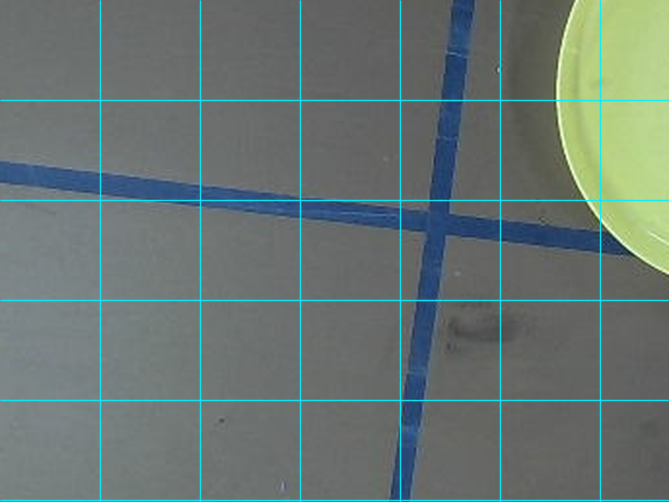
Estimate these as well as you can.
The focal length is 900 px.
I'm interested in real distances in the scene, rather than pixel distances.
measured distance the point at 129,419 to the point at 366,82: 0.201 m.
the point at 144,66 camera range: 0.424 m.
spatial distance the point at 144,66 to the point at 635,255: 0.245 m.
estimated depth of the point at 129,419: 0.452 m.
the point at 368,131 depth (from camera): 0.422 m.
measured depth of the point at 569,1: 0.407 m.
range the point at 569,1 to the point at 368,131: 0.108 m.
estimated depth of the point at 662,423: 0.434 m.
